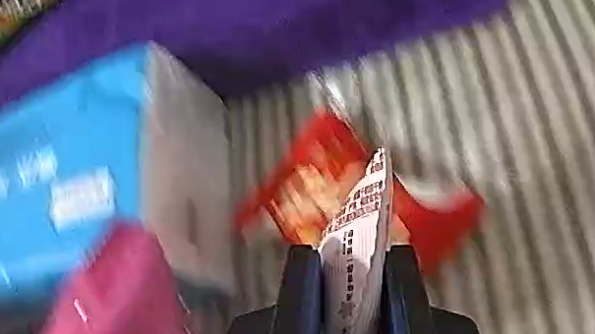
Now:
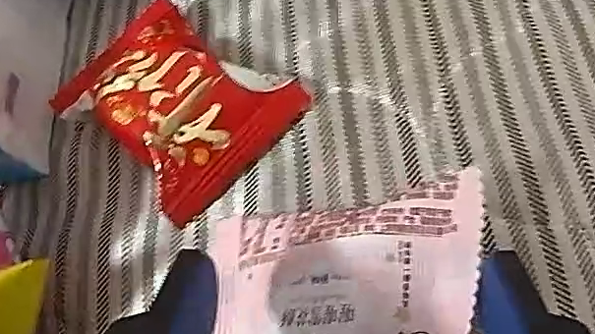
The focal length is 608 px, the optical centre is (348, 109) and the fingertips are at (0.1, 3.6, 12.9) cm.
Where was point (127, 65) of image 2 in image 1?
[301, 181]
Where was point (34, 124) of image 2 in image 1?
[216, 242]
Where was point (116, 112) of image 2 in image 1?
[300, 232]
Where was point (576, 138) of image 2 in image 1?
out of view
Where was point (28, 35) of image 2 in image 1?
[194, 159]
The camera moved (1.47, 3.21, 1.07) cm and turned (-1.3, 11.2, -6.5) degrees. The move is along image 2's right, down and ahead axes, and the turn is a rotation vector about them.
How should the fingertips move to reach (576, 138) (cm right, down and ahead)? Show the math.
Same point in image 1: out of view, so can't triangulate
Estimated depth ≈ 16.8 cm
Right of the camera ≈ 6.7 cm
Down from the camera ≈ 0.8 cm
Offset = (right, down, depth) - fingertips = (6.7, 0.8, 16.8) - (0.1, 3.6, 12.9) = (6.6, -2.8, 3.9) cm
If I closed now, would that point be between the fingertips? no
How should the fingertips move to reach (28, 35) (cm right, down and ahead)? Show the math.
Same point in image 1: (194, 159)
Lens distortion: too large to triangulate
Estimated depth ≈ 19.2 cm
Right of the camera ≈ -11.3 cm
Down from the camera ≈ -2.6 cm
Offset = (right, down, depth) - fingertips = (-11.3, -2.6, 19.2) - (0.1, 3.6, 12.9) = (-11.4, -6.2, 6.3) cm
If I closed now, would that point be between the fingertips? no
